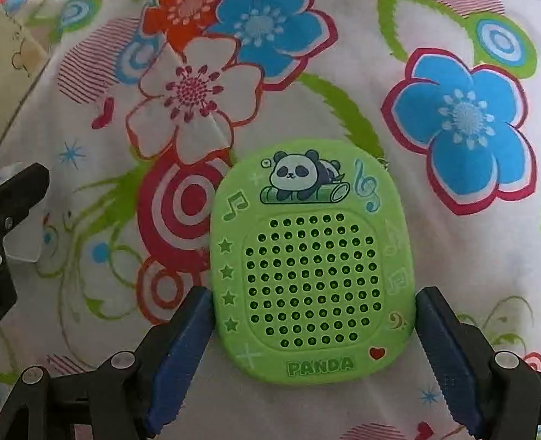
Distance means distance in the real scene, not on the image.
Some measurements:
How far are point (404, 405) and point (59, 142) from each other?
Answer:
20.5cm
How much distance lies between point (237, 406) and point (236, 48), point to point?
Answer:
16.0cm
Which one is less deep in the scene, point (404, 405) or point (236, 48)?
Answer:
point (404, 405)
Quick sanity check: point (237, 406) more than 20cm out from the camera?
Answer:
nope
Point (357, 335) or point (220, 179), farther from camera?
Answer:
point (220, 179)
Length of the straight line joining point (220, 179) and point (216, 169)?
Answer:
0.5cm
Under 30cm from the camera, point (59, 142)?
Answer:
yep
